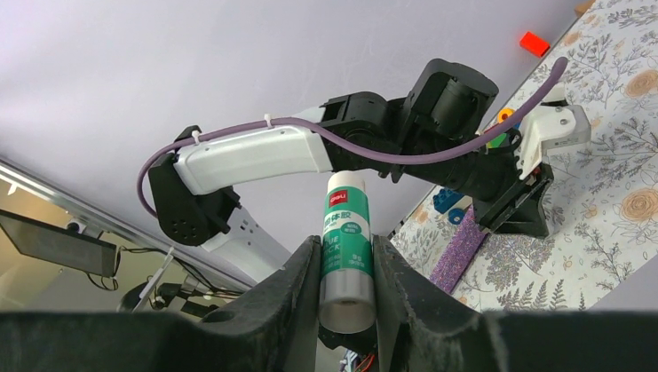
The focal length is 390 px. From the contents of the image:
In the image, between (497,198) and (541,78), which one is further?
(541,78)

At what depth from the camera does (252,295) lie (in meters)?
0.088

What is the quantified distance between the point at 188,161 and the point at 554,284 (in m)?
0.429

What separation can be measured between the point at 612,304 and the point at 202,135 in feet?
1.524

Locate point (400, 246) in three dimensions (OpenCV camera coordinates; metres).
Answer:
(0.144, 0.122, 0.768)

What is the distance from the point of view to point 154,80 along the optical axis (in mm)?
775

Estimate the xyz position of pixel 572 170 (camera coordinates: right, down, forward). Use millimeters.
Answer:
(314, -20, 476)

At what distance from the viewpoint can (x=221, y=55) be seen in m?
0.757

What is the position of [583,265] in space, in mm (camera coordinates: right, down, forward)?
(272, 84, 391)

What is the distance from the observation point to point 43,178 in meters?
0.855

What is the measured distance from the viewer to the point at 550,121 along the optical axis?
33.8 cm

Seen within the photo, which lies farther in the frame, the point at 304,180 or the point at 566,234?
the point at 304,180

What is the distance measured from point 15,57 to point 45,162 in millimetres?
212

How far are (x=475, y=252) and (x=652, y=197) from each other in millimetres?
232

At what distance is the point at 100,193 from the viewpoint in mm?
874

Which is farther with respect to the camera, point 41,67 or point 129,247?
point 129,247

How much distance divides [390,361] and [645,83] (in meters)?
0.547

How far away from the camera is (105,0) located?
2.348 ft

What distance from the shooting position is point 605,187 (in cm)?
42.1

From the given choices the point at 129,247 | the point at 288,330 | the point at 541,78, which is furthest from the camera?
the point at 129,247

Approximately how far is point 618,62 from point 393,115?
1.197 ft

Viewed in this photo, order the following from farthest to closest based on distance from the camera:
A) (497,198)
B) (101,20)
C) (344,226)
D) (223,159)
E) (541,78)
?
(101,20) > (541,78) > (223,159) > (497,198) > (344,226)

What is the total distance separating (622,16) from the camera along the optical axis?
558mm
